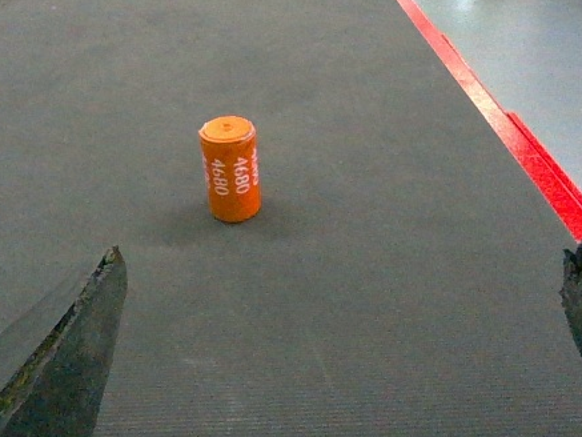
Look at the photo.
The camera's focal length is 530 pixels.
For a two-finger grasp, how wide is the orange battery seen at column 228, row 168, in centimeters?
4.1 cm.
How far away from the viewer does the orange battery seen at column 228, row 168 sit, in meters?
0.411 m.
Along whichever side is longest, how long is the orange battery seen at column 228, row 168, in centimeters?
8.8 cm.
